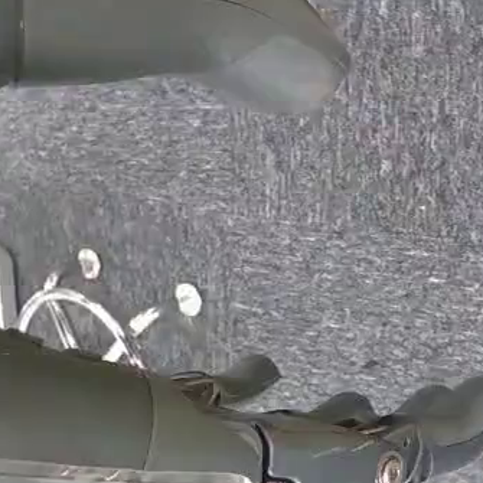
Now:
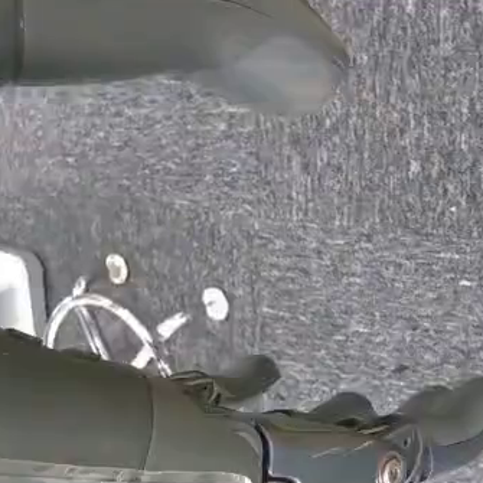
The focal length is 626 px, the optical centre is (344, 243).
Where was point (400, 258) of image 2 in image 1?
[371, 256]
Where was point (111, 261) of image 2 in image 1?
[84, 256]
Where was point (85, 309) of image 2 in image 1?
[57, 304]
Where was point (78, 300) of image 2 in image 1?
[49, 295]
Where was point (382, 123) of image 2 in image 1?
[355, 122]
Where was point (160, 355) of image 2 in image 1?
[133, 350]
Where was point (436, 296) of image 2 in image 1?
[405, 293]
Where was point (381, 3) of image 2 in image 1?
[354, 5]
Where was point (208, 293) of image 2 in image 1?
[181, 288]
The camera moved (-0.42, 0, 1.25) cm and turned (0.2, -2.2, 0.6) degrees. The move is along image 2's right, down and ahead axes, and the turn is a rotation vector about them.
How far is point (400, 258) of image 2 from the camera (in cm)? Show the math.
Same point in image 1: (371, 256)
Lens distortion: small
Corrected for the turn = (371, 256) rotated by (-0.2, 2.2, -0.6) degrees = (395, 258)
Parallax in x = 395 - 400 = -5 px, too small to triangulate
Depth ~ 73.1 cm
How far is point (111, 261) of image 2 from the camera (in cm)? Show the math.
Same point in image 1: (84, 256)
Lens distortion: small
Corrected for the turn = (84, 256) rotated by (-0.2, 2.2, -0.6) degrees = (112, 261)
Parallax in x = 112 - 111 = 1 px, too small to triangulate
Depth ~ 100.8 cm
